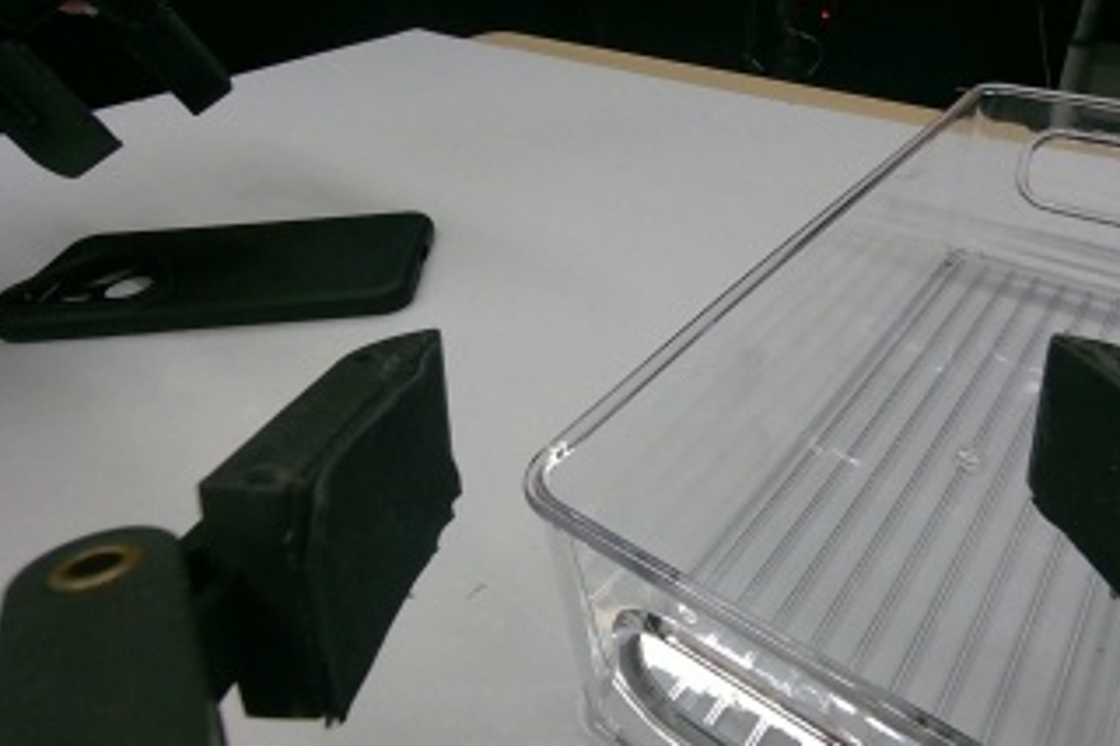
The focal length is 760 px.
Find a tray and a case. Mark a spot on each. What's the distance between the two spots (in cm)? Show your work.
Tray: at (757, 274), depth ≈ 18.3 cm
Case: at (222, 292), depth ≈ 30.8 cm
Gap across the image ≈ 20.4 cm
Depth gap = 30.8 - 18.3 = 12.5 cm
Distance = sqrt(gap across the image^2 + depth gap^2) = sqrt(20.4^2 + 12.5^2) = 23.9 cm
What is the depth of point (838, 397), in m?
0.256
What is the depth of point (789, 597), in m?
0.194
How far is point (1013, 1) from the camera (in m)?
1.726
